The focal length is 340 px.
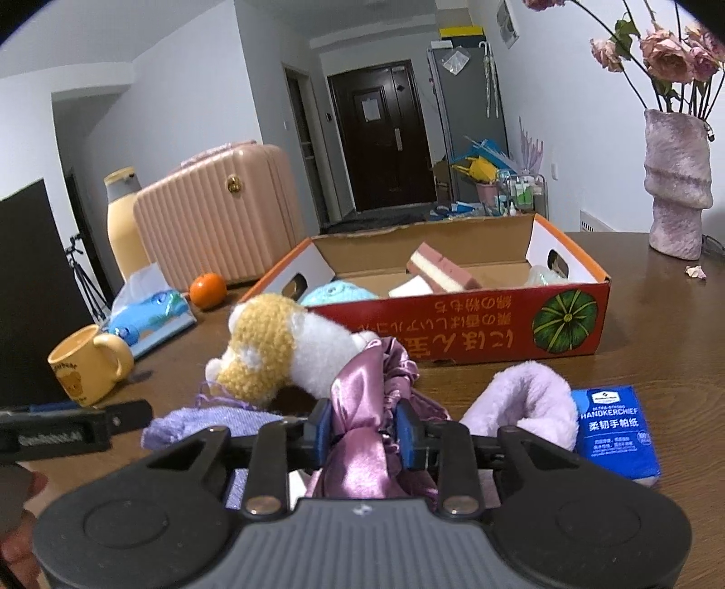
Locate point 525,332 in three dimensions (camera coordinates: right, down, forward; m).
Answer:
(0.128, 0.004, 0.246)

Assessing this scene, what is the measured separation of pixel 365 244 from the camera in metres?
0.47

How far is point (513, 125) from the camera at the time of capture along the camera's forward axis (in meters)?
2.06

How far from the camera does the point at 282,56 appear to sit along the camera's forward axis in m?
2.62

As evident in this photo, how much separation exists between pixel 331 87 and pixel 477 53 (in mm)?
2507

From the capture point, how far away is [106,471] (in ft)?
0.75

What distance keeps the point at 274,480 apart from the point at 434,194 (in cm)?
488.5

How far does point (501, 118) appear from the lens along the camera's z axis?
90.84 inches

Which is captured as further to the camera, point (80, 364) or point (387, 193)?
point (387, 193)

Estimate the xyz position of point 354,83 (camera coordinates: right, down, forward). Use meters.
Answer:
(-0.126, -3.341, 3.742)

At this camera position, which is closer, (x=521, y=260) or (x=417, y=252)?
(x=417, y=252)

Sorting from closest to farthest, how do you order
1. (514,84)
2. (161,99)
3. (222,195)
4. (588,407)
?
(588,407) < (222,195) < (514,84) < (161,99)

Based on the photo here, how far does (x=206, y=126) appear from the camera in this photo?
2.34 metres

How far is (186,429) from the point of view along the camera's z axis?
8.26 inches

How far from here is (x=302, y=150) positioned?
320.2cm

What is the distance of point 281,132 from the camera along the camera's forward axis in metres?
2.72

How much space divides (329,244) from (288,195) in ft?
0.56

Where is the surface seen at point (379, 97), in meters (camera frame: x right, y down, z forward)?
(0.213, -3.131, 3.812)

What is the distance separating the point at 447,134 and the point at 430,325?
112.31 inches

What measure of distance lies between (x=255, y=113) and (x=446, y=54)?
5.530 ft

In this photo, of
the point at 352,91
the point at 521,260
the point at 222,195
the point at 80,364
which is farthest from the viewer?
the point at 352,91

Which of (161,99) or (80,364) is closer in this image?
(80,364)

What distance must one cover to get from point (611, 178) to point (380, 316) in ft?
3.91
